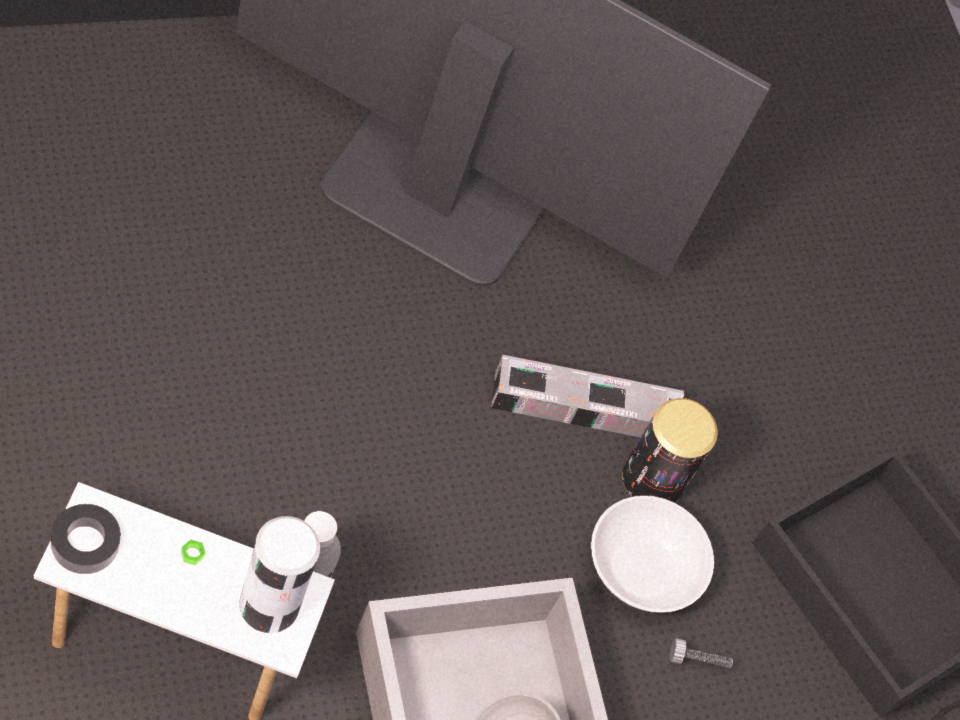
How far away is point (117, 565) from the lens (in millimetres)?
1808

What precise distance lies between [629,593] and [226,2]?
1514 millimetres

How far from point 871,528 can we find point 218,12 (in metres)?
1.515

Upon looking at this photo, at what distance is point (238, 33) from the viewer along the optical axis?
2.219m

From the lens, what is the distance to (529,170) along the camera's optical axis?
2.156 m

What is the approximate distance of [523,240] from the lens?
2247 mm

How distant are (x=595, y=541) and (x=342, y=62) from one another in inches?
22.31

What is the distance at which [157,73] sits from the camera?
2.265m

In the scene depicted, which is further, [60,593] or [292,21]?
[292,21]

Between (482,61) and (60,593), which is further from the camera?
(482,61)

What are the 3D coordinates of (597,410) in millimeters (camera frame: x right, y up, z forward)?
(120, -52, 2127)

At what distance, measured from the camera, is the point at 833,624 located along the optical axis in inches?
81.22

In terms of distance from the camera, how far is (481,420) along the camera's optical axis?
2.134m

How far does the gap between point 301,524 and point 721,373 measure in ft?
2.175

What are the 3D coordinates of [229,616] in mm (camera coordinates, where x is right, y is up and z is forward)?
(-218, -223, 1807)

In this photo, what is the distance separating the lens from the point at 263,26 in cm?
218.9

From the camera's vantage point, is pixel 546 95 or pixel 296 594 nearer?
pixel 296 594
